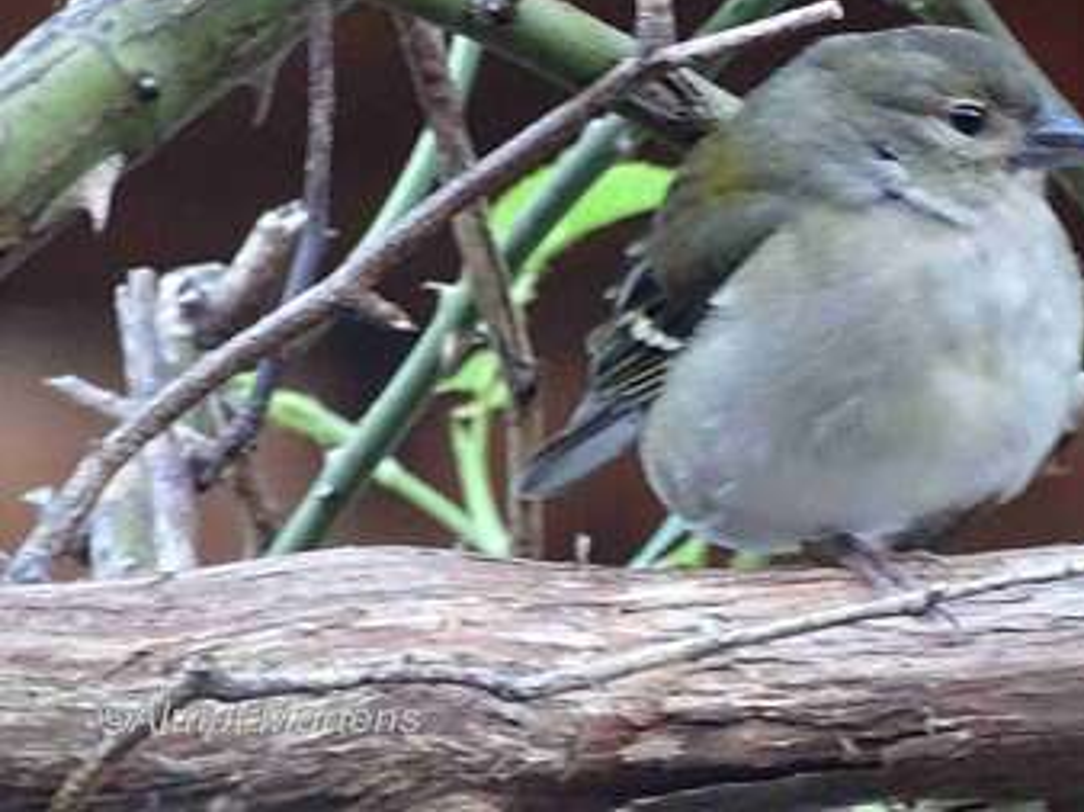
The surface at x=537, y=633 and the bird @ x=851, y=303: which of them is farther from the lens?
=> bird @ x=851, y=303
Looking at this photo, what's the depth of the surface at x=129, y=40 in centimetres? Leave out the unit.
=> 52.1
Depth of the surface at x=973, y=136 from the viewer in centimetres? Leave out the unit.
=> 59.6
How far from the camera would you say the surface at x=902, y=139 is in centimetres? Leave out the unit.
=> 59.9
